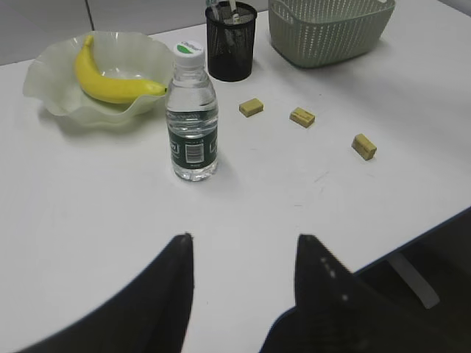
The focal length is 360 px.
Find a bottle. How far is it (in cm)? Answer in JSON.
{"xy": [190, 99], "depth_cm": 36.0}
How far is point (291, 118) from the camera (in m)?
0.54
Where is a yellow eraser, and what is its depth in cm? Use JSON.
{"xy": [362, 145], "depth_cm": 48.6}
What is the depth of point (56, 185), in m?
0.44
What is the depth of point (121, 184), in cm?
44.1
